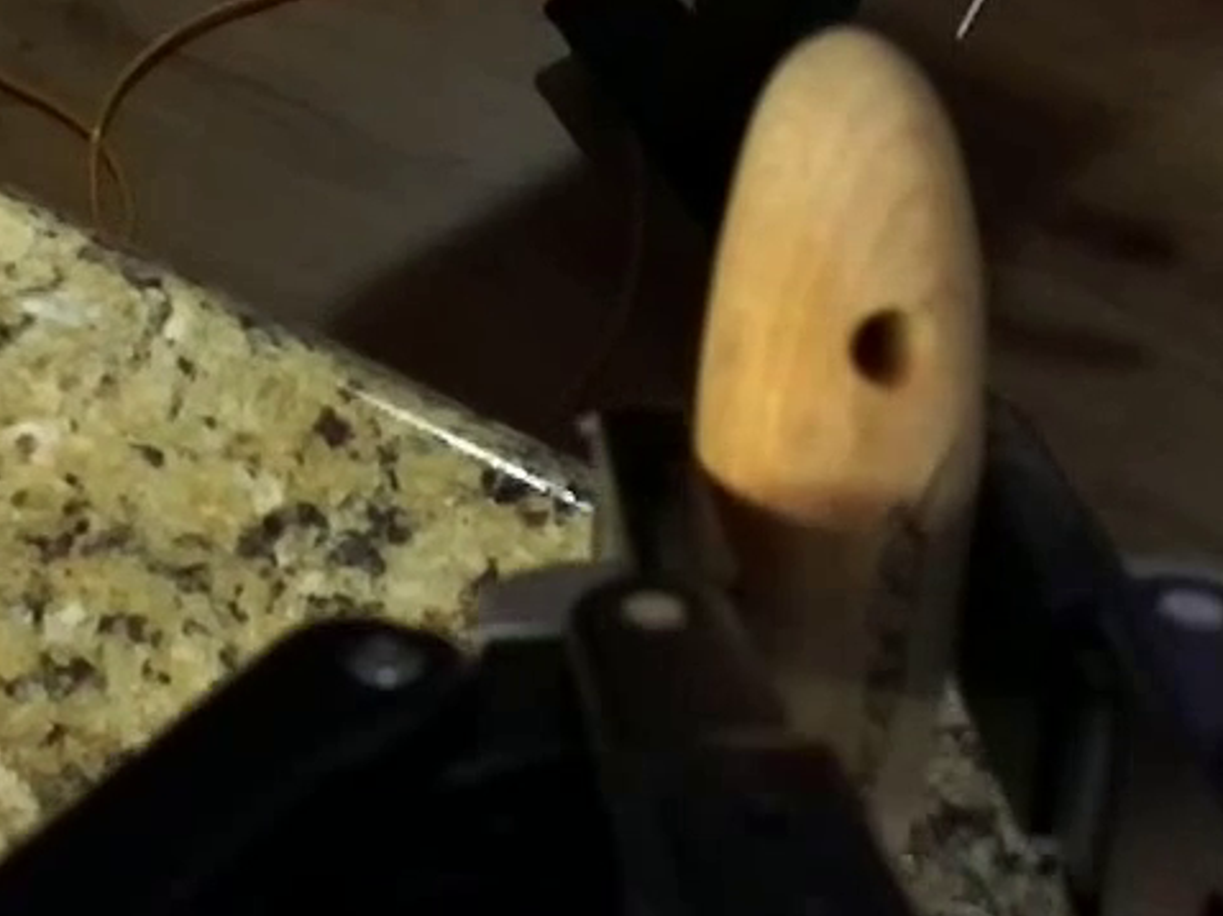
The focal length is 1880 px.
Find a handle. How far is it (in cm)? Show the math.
Location: (837, 385)
Endpoints: (698, 404), (979, 439)
Size in pixels = √((979 - 698)² + (439 - 404)²) = 283 px
True size ≈ 2.3 cm
Distance = focal length · true size / size in pixels = 1880 · 2.3 / 283 = 15.3 cm
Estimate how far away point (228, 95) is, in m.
1.346
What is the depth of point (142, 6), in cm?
137.1
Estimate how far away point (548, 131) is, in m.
1.336
